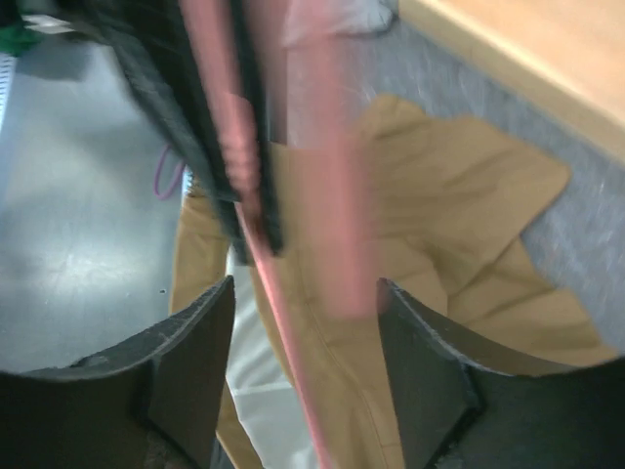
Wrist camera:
Input: Measured from the camera, is the skirt near (449,195) farther than pixel (398,413)? Yes or no?
Output: yes
Input: Distance from pixel (602,239) to the skirt near (449,195)?
Output: Roughly 6.8 inches.
Input: Could you estimate how far pixel (613,254) is from the camera?
Output: Roughly 16.6 inches from the viewpoint.
Input: How do pixel (411,441) and pixel (602,239) compare, which is closer to the camera?
Output: That would be pixel (411,441).
